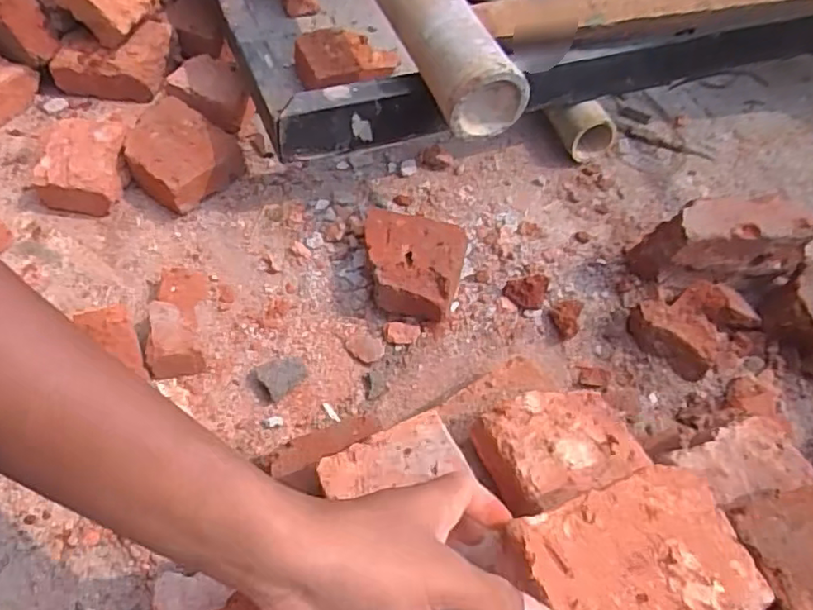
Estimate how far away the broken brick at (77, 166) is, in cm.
69.7
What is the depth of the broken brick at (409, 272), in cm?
63.4
